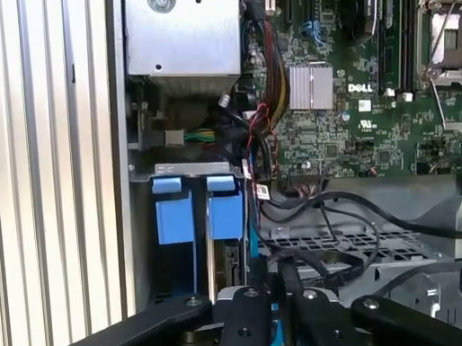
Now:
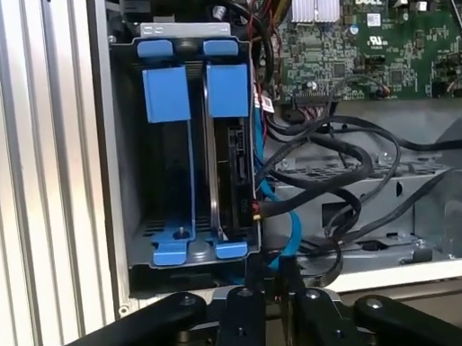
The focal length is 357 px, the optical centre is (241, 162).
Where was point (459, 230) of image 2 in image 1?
hidden
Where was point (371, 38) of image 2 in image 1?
[362, 122]
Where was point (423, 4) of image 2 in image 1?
[409, 95]
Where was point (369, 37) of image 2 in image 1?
[360, 121]
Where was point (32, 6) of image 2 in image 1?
[59, 91]
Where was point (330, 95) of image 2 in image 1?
[322, 174]
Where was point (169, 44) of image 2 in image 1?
[178, 182]
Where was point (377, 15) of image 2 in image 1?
[368, 101]
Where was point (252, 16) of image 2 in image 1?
[251, 127]
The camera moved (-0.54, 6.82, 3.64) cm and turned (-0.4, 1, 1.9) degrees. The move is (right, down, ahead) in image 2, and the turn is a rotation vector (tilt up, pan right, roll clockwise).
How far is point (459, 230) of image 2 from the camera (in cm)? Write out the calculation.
Match in image 1: hidden, so can't triangulate
Depth by eye ≈ 21.4 cm
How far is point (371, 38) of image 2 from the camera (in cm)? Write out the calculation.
Match in image 1: (362, 122)
Lens distortion: small
Corrected for the turn = (362, 122) rotated by (0.4, -1, -1.9) degrees = (354, 116)
Parallax in y = 116 − 38 = 78 px
Pixels from centre = 116 − 162 = -46 px
Depth = (focal length × move down − pixels from centre × move ahead) / parallax = (357 × 6.82 − (-46) × 3.64) / 78 = (2434.74 − (-167.44)) / 78 = 2602.18 / 78 = 33.4 cm
